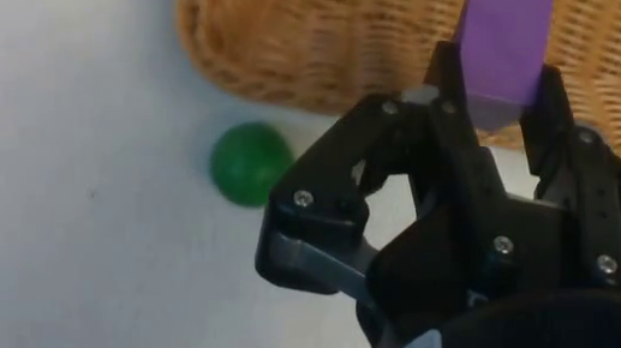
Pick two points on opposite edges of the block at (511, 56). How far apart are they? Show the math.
Physical size ~ 2.7 cm
Endpoints: (458, 44), (543, 64)
Size in pixels = sqrt((543 - 458)**2 + (64 - 44)**2) = 87 px
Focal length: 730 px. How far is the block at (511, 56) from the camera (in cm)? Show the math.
Depth = focal length * physical size / size in pixels = 730 * 2.7 / 87 = 22.7 cm
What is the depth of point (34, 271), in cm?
41.9
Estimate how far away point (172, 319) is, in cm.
44.4
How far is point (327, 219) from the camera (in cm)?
15.0
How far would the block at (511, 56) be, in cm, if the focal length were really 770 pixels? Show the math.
Depth = focal length * physical size / size in pixels = 770 * 2.7 / 87 = 23.9 cm
